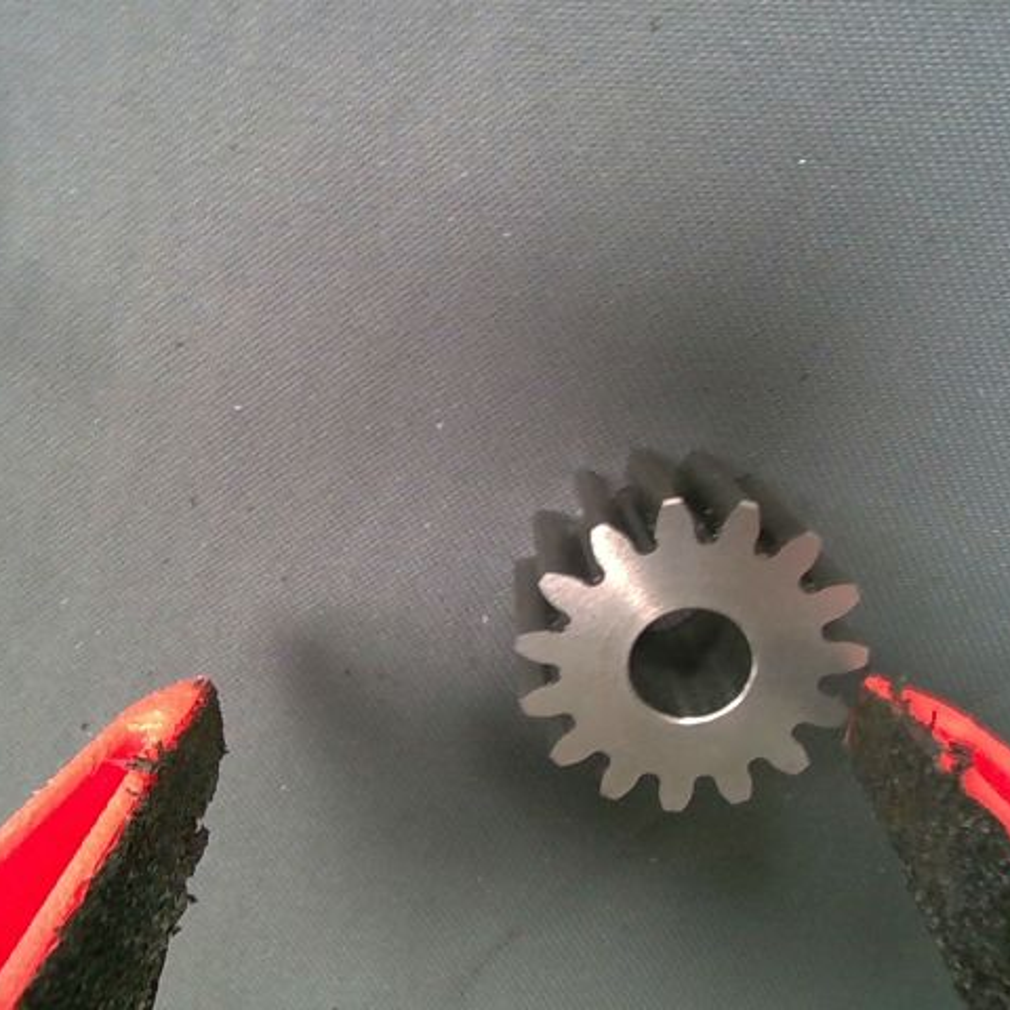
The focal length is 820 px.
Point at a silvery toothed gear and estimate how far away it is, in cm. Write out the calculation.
Pixel: (682, 651)
Endpoints: (587, 759), (774, 507)
Apparent size = sqrt((774 - 587)**2 + (759 - 507)**2) = 314 px
Actual size ~ 4.1 cm
Depth = focal length * actual size / apparent size = 820 * 4.1 / 314 = 10.7 cm
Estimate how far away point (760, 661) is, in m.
0.098
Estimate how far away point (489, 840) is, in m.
0.132
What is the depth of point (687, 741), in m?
0.101
